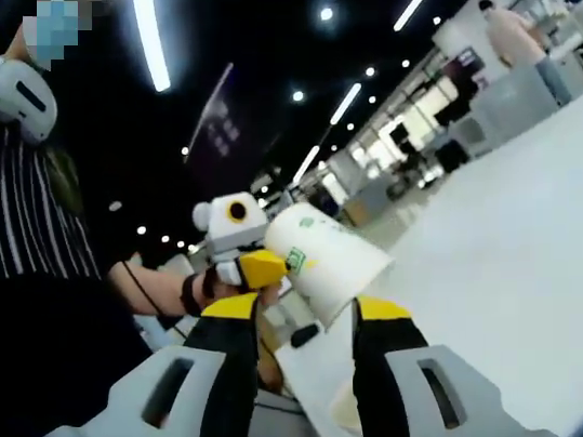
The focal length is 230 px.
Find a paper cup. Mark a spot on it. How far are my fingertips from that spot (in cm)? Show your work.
Where the fingertips would meet: at (323, 290), depth ≈ 12.8 cm
Paper cup: at (333, 263), depth ≈ 13.4 cm
Forward = object depth - fingertip depth = 13.4 - 12.8 = 0.6 cm
Right of the fingertips ≈ 0.7 cm
Down from the fingertips ≈ -1.5 cm
Straight-line distance = √(forward² + right² + down²) = √(0.6² + 0.7² + (-1.5)²) = 1.8 cm
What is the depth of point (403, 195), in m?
5.151
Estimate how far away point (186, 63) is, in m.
1.778
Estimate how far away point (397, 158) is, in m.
4.992
